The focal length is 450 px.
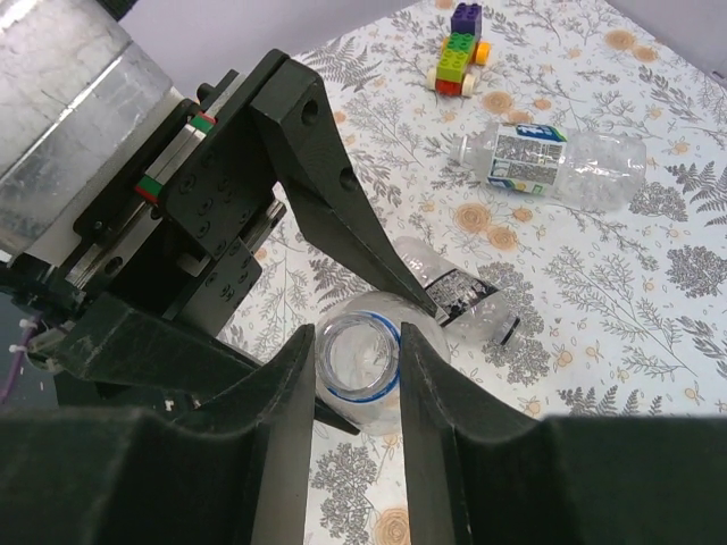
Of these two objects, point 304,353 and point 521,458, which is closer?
point 521,458

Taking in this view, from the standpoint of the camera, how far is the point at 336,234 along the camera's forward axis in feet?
0.603

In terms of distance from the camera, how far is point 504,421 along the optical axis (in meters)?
0.072

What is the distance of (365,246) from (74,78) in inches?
4.65

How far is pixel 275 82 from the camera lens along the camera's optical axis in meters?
0.131

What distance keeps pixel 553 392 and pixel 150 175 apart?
398mm

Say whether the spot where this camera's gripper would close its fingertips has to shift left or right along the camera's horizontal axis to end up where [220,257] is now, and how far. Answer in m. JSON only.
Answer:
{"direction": "left", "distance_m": 0.053}

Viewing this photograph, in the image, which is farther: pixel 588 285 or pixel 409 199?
pixel 409 199

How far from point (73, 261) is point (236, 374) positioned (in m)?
0.062

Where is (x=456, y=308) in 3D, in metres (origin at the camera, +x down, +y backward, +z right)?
(0.028, -0.406, 0.084)

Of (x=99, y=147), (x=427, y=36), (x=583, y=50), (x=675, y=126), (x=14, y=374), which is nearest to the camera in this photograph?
(x=99, y=147)

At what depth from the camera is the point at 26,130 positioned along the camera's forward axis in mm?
65

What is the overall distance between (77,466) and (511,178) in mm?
495

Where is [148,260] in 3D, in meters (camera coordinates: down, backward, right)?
(-0.006, -0.152, -0.074)

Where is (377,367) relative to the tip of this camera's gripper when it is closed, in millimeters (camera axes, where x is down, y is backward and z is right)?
(11, -3, 6)

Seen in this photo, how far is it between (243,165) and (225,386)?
0.246 feet

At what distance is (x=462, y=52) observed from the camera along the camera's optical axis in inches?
21.88

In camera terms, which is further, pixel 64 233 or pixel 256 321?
pixel 256 321

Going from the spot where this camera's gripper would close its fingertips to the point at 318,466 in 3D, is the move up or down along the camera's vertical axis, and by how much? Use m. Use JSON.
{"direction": "down", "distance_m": 0.154}

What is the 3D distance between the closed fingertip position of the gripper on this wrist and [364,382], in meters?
0.017

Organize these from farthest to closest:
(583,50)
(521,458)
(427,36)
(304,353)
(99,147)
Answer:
1. (427,36)
2. (583,50)
3. (304,353)
4. (99,147)
5. (521,458)

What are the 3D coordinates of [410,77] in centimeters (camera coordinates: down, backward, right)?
(-27.7, -61.6, 6.5)

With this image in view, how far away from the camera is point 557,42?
2.016 feet

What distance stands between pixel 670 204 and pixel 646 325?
15.0 cm

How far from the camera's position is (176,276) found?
6.47 inches

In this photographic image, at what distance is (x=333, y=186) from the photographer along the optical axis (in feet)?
0.522

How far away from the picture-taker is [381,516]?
1.262 ft
